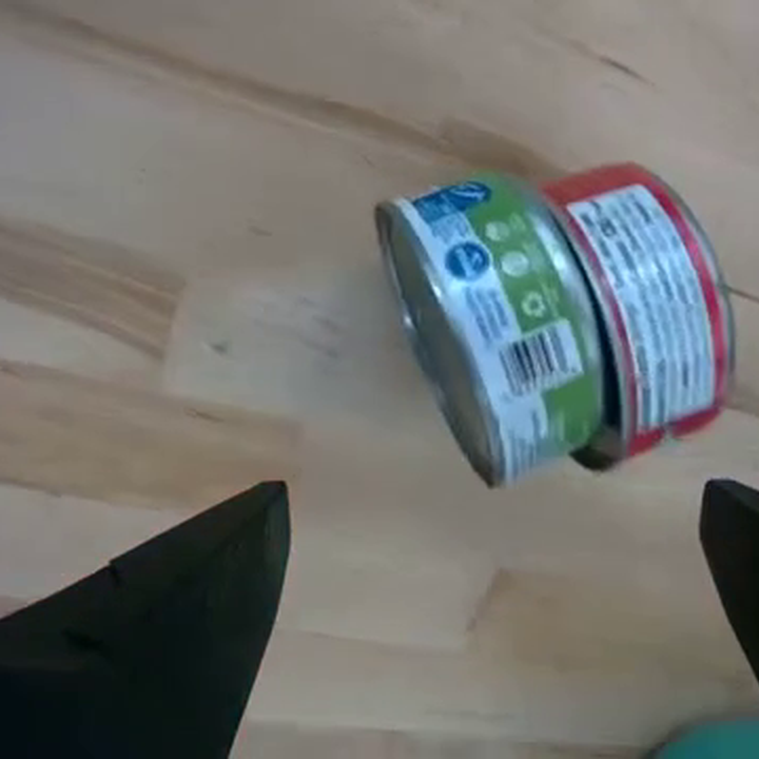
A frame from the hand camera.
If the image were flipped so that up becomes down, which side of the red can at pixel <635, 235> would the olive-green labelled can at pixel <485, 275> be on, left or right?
Left

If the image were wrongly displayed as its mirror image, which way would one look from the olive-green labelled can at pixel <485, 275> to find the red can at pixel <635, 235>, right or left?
Left

